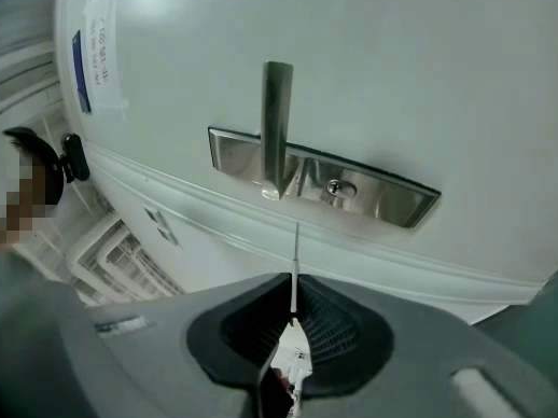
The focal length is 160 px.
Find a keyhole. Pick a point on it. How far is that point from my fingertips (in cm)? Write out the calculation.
Where the fingertips would meet: pixel (286, 268), depth ≈ 10.7 cm
Keyhole: pixel (335, 191), depth ≈ 20.0 cm
Ahead = object depth - fingertip depth = 20.0 - 10.7 = 9.3 cm
Right of the fingertips ≈ 5.6 cm
Down from the fingertips ≈ -5.3 cm
Straight-line distance = sqrt(ahead^2 + right^2 + down^2) = sqrt(9.3^2 + 5.6^2 + (-5.3)^2) = 12.1 cm
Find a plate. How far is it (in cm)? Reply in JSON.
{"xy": [380, 197], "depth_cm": 18.8}
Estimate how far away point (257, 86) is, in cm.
15.7
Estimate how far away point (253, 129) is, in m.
0.19
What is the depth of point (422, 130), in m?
0.14
